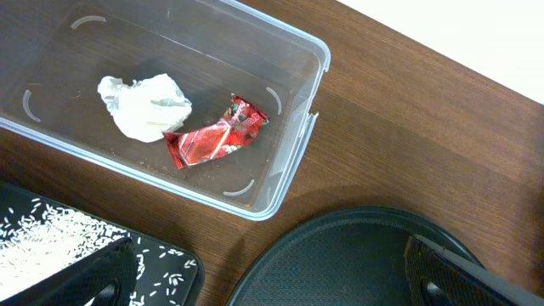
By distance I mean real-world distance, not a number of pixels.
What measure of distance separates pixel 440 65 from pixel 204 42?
35.3 centimetres

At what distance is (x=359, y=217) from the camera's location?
1.106 ft

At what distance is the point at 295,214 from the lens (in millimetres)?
331

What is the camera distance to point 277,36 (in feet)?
0.927

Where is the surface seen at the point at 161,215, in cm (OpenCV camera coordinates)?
(-12.5, 6.8, 30.5)

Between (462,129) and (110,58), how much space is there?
48.9 centimetres

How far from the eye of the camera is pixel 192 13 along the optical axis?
308 mm

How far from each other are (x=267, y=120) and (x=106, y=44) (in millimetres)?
221

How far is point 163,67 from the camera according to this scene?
34.2 centimetres

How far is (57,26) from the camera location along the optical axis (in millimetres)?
331

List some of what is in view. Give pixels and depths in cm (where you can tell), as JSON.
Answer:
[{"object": "clear box", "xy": [292, 153]}, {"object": "tissue", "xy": [145, 104], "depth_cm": 29.1}, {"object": "red wrapper", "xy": [216, 135], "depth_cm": 29.0}]

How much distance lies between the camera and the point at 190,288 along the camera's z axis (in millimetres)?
286

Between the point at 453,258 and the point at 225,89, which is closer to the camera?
the point at 453,258

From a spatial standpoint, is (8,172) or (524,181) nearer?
(8,172)

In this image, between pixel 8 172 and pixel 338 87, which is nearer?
pixel 8 172

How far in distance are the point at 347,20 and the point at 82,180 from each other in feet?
1.343

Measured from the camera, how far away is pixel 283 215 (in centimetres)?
32.9

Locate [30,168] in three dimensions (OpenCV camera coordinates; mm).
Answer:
(-262, 16, 293)
